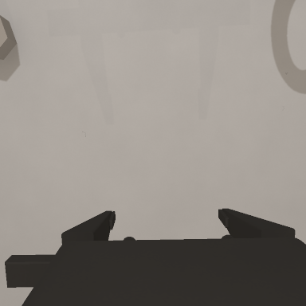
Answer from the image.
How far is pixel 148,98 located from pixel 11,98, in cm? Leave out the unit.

9.6

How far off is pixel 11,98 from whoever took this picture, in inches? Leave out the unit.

7.3

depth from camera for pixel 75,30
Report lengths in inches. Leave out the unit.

7.1

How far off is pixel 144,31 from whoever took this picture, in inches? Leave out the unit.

7.2

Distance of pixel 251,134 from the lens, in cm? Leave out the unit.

19.7

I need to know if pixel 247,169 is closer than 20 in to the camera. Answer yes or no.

Yes

